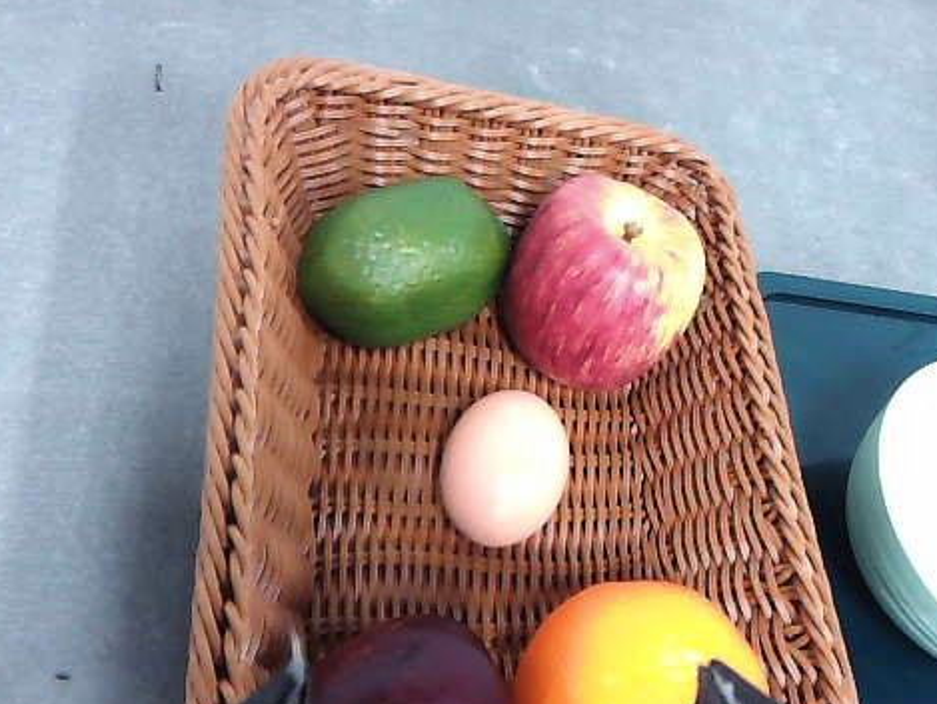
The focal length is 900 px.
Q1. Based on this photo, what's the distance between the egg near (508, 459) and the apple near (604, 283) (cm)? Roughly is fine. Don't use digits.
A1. seven centimetres

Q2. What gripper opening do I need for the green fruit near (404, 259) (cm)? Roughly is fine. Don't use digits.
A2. five centimetres

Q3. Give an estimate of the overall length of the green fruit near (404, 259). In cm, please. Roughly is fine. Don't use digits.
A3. eight centimetres

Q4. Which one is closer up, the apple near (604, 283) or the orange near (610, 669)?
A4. the orange

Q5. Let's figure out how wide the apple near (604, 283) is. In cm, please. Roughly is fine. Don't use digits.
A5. seven centimetres

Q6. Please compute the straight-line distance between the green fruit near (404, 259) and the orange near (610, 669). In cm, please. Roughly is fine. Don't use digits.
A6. fifteen centimetres

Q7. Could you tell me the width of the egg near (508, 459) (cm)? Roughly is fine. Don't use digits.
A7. four centimetres

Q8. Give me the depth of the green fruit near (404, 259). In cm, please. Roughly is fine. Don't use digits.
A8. thirty-one centimetres

